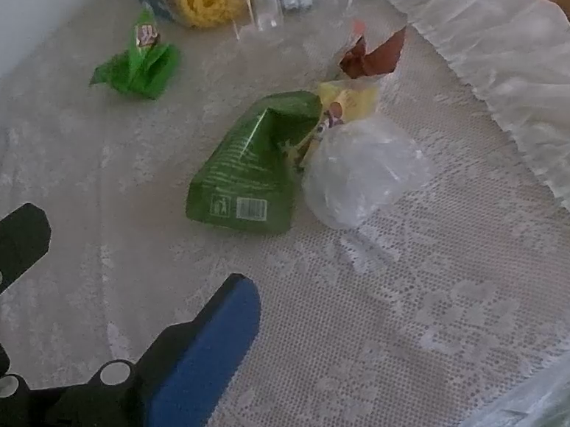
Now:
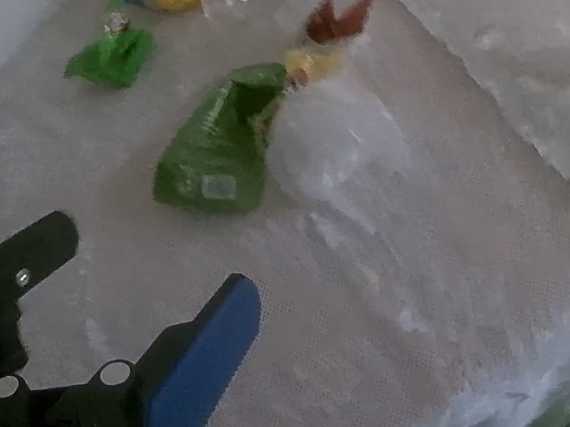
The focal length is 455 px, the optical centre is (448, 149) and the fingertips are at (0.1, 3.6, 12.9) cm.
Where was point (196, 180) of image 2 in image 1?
[231, 201]
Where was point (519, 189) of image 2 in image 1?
[533, 227]
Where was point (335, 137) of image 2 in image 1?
[371, 173]
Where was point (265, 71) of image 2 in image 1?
[297, 99]
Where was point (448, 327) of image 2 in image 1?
[463, 349]
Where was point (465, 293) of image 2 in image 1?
[481, 318]
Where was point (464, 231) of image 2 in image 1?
[482, 263]
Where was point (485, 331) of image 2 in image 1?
[498, 353]
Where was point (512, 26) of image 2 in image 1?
[532, 74]
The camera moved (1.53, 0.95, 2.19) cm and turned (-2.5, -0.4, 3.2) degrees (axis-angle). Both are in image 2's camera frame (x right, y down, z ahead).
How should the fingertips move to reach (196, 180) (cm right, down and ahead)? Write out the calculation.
Same point in image 1: (231, 201)
Lens distortion: too large to triangulate
Estimated depth ≈ 22.7 cm
Right of the camera ≈ -14.1 cm
Down from the camera ≈ 1.8 cm
Offset = (right, down, depth) − fingertips = (-14.1, 1.8, 22.7) − (0.1, 3.6, 12.9) = (-14.2, -1.8, 9.8) cm
Would closing now pinch that exact spot? no
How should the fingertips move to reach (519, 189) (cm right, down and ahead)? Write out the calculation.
Same point in image 1: (533, 227)
Lens distortion: too large to triangulate
Estimated depth ≈ 22.8 cm
Right of the camera = (x − centre x) × depth ÷ focal length = (519 − 448) × 22.8 ÷ 455 = 3.6 cm
Down from the camera = (y − centre y) × depth ÷ focal length = (189 − 149) × 22.8 ÷ 455 = 2.0 cm
Offset = (right, down, depth) − fingertips = (3.6, 2.0, 22.8) − (0.1, 3.6, 12.9) = (3.5, -1.6, 9.9) cm
Would closing now pinch that exact spot? no
